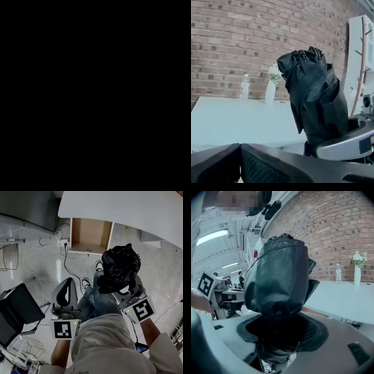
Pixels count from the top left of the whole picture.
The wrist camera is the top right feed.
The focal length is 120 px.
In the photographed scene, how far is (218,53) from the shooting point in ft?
2.510

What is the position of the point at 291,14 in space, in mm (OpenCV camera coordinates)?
(135, -748, 1056)

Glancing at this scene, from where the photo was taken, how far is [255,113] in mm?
710

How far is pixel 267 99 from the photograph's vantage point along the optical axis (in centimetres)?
93.2

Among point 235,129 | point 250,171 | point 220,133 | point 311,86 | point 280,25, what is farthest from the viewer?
point 280,25

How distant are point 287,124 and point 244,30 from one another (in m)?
0.773

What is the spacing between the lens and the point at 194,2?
0.563m

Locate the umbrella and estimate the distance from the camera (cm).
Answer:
(317, 96), 15.5 cm

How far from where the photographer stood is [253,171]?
84 mm

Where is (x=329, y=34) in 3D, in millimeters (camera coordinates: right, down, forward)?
(606, -672, 1401)

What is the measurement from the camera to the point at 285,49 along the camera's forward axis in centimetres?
108.8

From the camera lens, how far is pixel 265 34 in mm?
949

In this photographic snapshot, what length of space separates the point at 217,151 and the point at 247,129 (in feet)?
1.490

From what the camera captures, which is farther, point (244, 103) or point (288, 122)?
point (244, 103)

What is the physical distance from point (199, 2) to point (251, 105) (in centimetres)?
92.4

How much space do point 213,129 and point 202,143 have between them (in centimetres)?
9.9

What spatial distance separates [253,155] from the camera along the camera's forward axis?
0.279 feet

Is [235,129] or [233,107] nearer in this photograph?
[235,129]
